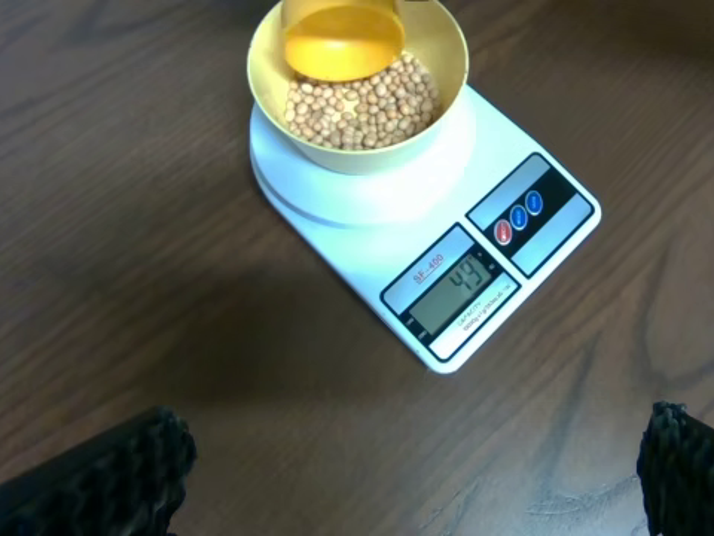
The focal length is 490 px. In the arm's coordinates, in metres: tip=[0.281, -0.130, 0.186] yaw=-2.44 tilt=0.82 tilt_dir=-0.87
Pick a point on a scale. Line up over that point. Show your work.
Scale: pixel (444, 233)
Going straight down, the gripper lands at: (415, 448)
Offset right in the image ≈ 0.016 m
Offset up in the image ≈ 0.123 m
Image right, in the arm's axes = (cos(yaw), sin(yaw)) = (cos(-2.44), sin(-2.44)) = (-0.764, -0.645)
Image up, in the arm's axes = (-sin(yaw), cos(yaw)) = (0.645, -0.764)
Move = offset right × image right + offset up × image up = 0.016 × (-0.764, -0.645) + 0.123 × (0.645, -0.764) = (0.067, -0.104) m
New position = tip + move = (0.281, -0.130) + (0.067, -0.104) = (0.348, -0.234) m
Length of the move = √(0.067² + (-0.104)²) = 0.124 m
Lined up before the move (within 0.02 m)? 0.124 ≥ 0.02, so no
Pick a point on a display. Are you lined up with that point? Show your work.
Display: pixel (467, 277)
Going straight down, the gripper lands at: (415, 448)
Offset right in the image ≈ 0.030 m
Offset up in the image ≈ 0.096 m
Image right, in the arm's axes = (cos(yaw), sin(yaw)) = (cos(-2.44), sin(-2.44)) = (-0.764, -0.645)
Image up, in the arm's axes = (-sin(yaw), cos(yaw)) = (0.645, -0.764)
Move = offset right × image right + offset up × image up = 0.030 × (-0.764, -0.645) + 0.096 × (0.645, -0.764) = (0.039, -0.093) m
New position = tip + move = (0.281, -0.130) + (0.039, -0.093) = (0.320, -0.223) m
Length of the move = √(0.039² + (-0.093)²) = 0.101 m
Lined up (within 0.02 m)? 0.101 ≥ 0.02, so no
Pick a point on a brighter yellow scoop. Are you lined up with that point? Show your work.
Brighter yellow scoop: pixel (342, 32)
Going straight down, the gripper lands at: (415, 448)
Offset right in the image ≈ -0.042 m
Offset up in the image ≈ 0.208 m
Image right, in the arm's axes = (cos(yaw), sin(yaw)) = (cos(-2.44), sin(-2.44)) = (-0.764, -0.645)
Image up, in the arm's axes = (-sin(yaw), cos(yaw)) = (0.645, -0.764)
Move = offset right × image right + offset up × image up = -0.042 × (-0.764, -0.645) + 0.208 × (0.645, -0.764) = (0.166, -0.132) m
New position = tip + move = (0.281, -0.130) + (0.166, -0.132) = (0.447, -0.262) m
Length of the move = √(0.166² + (-0.132)²) = 0.212 m
Lined up (within 0.02 m)? 0.212 ≥ 0.02, so no
